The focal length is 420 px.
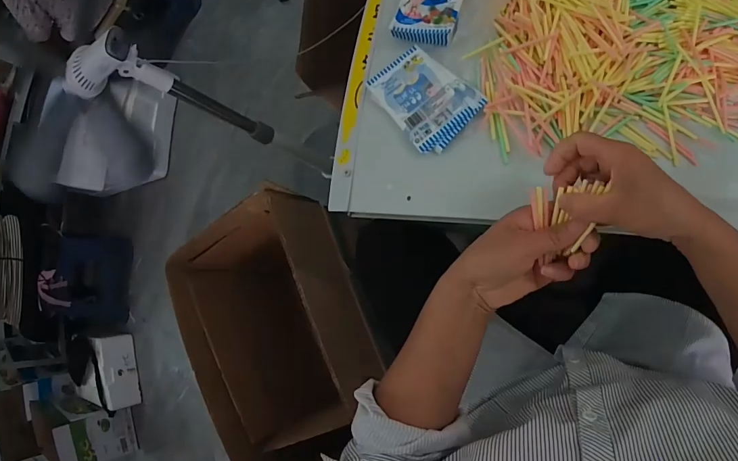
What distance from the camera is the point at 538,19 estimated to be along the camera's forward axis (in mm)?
341

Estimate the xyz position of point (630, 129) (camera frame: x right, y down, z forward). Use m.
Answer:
(0.236, -0.099, 0.322)

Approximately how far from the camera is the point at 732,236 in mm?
191

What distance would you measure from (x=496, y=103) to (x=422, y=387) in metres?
0.26

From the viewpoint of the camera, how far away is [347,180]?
430 millimetres

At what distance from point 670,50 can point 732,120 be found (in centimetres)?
9.6

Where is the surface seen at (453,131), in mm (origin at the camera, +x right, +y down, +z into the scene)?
(77, -95, 383)

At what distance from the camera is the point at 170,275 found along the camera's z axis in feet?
2.58

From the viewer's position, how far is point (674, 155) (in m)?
0.30

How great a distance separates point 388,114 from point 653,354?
1.303 feet

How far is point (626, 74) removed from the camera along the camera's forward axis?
0.31 m

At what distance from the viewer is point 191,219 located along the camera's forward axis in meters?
1.45

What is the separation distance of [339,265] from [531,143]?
0.50 metres

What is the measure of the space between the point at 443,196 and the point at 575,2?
0.24m

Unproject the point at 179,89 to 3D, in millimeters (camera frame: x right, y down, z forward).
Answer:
(-328, -225, 610)

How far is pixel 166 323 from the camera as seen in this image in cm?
146.5

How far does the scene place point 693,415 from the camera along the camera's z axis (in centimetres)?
20.6
